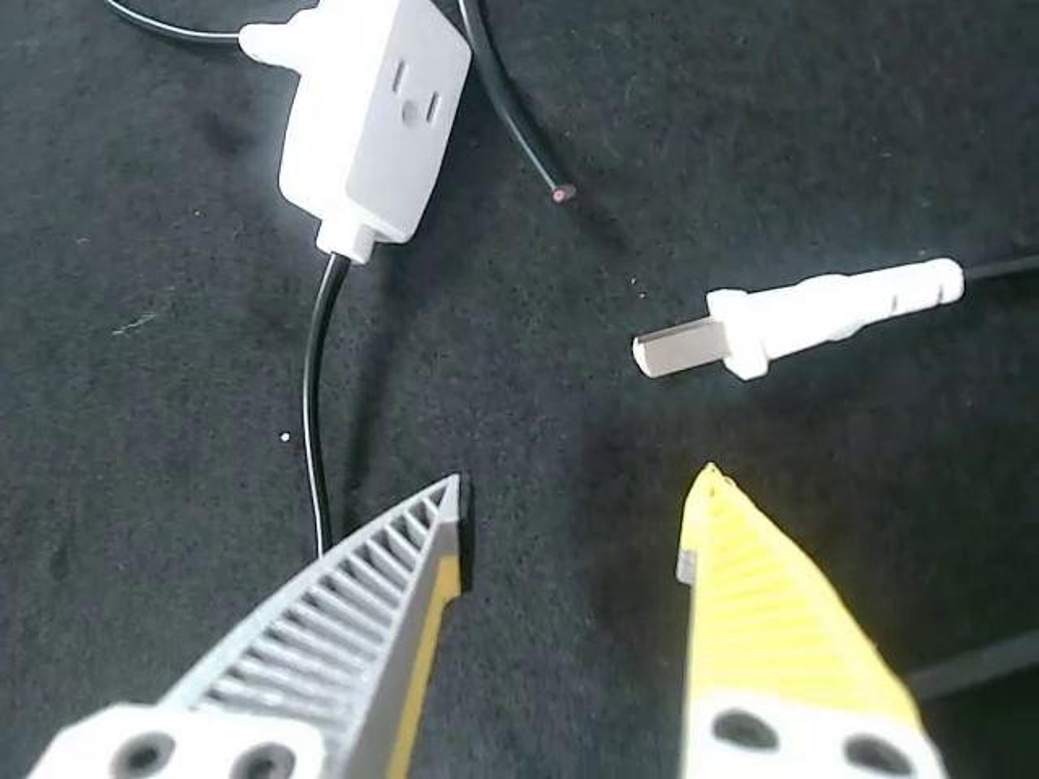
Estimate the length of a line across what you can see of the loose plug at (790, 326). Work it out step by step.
Physical size: about 5.6 cm
Opposite edges: (634, 349), (949, 304)
Size in pixels = sqrt((949 - 634)^2 + (349 - 304)^2) = 318 px
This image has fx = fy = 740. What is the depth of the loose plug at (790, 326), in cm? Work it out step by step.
Depth = focal length * physical size / size in pixels = 740 * 5.6 / 318 = 13.0 cm
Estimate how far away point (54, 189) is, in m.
0.218
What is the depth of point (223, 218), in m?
0.193
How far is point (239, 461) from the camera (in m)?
0.179
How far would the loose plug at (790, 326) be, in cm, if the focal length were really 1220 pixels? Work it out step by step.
Depth = focal length * physical size / size in pixels = 1220 * 5.6 / 318 = 21.5 cm
